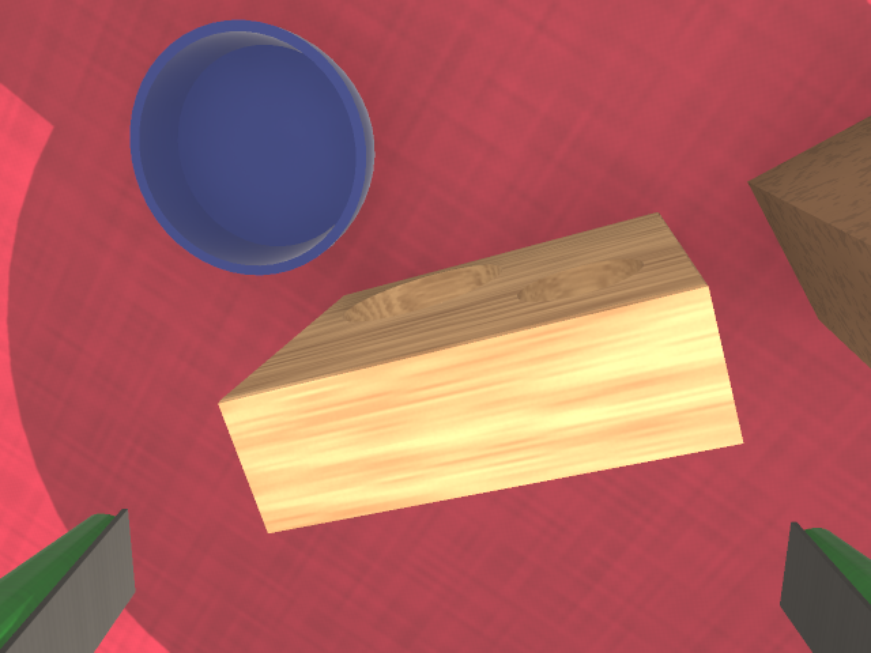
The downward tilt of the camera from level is 71 deg.
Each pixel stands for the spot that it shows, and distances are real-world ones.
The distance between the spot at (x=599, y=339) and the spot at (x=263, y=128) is 132 mm.
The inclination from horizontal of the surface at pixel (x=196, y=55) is 83 deg.
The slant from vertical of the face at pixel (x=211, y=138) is 90 deg.
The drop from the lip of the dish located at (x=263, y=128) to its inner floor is 18 mm.
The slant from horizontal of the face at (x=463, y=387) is 0 deg.
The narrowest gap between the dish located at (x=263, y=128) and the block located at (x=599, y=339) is 15 mm.
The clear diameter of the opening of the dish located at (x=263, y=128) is 62 mm.
